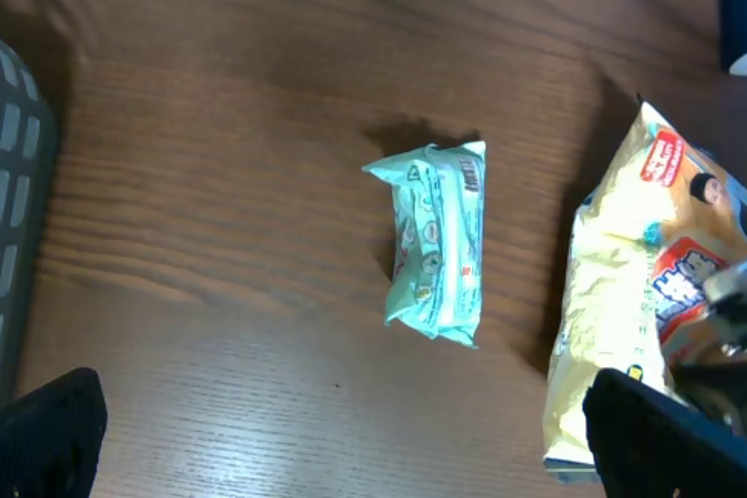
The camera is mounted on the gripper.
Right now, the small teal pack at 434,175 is 202 mm from the gripper tips.
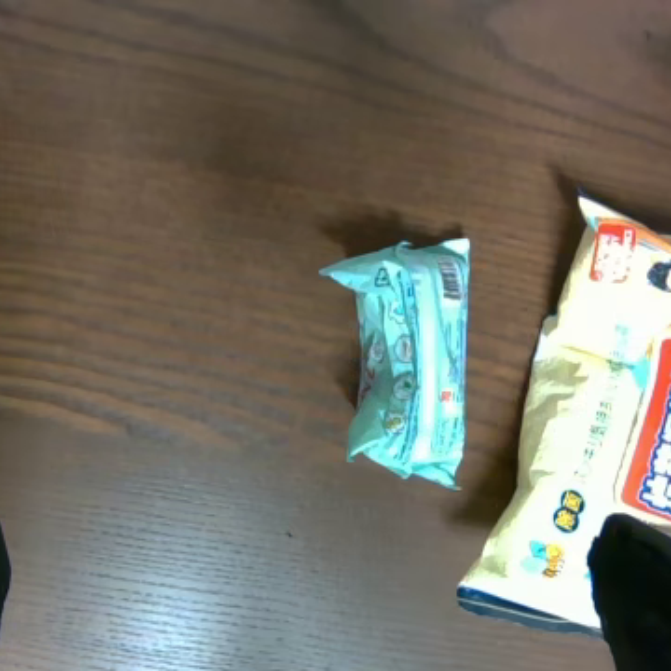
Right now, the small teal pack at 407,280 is 202 mm from the gripper tips.
